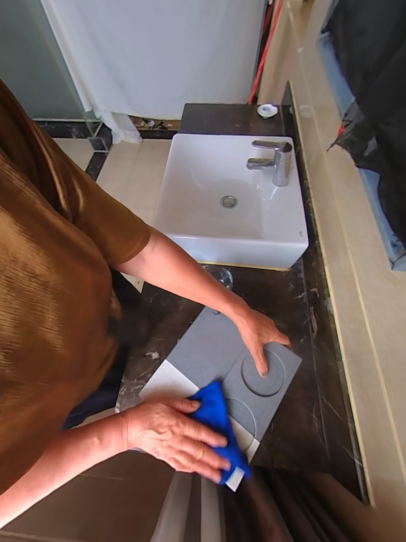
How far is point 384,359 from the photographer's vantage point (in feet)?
1.077

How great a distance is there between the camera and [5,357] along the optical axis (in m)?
0.159

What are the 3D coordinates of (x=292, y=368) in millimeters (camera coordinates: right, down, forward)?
(170, 185, 385)

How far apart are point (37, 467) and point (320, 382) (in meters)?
0.533

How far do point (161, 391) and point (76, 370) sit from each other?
0.213 metres

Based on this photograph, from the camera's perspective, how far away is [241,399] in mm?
372

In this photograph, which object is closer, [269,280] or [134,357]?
[134,357]

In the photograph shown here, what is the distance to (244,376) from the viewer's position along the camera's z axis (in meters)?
0.389

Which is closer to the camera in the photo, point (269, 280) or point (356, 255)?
point (356, 255)

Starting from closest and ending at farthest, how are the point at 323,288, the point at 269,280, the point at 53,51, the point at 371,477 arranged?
the point at 371,477 → the point at 323,288 → the point at 269,280 → the point at 53,51

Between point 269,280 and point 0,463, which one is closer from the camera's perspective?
point 0,463

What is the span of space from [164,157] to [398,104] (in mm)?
1627

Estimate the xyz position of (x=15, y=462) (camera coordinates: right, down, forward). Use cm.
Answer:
(-17.2, 17.5, 18.5)

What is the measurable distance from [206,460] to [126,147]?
2.084 meters

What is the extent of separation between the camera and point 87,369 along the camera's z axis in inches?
9.57

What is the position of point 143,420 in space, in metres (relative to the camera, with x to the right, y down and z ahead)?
(-0.097, 0.242, 0.328)

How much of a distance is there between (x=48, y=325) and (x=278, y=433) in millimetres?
519

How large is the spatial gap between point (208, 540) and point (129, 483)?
47.8cm

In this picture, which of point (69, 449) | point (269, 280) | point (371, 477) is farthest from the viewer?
point (269, 280)

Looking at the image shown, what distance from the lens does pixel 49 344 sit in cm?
18.6

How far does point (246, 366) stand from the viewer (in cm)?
39.5

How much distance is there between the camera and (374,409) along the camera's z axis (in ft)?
1.125

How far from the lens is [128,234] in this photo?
0.259 metres
